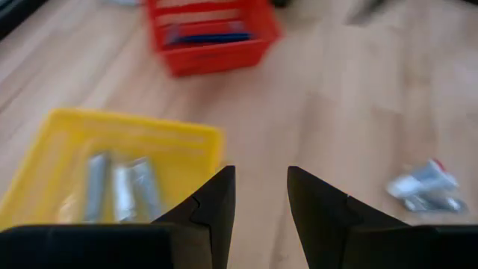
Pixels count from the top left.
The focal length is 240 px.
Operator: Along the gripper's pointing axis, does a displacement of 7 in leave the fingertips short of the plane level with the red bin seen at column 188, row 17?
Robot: Yes
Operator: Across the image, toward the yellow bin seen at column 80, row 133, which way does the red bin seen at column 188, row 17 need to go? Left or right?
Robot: Left
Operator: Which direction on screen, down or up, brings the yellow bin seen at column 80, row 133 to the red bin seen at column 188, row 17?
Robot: Up
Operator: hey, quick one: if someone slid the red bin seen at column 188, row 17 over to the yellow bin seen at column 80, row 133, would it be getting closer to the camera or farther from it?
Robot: Closer
